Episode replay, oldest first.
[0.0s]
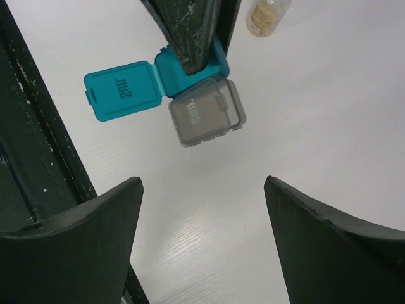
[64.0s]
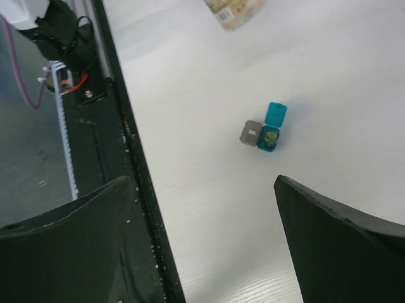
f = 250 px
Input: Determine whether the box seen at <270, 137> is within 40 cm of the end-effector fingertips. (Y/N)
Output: Y
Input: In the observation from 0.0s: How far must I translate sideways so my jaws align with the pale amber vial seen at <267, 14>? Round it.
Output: 9 cm to the right, more or less.
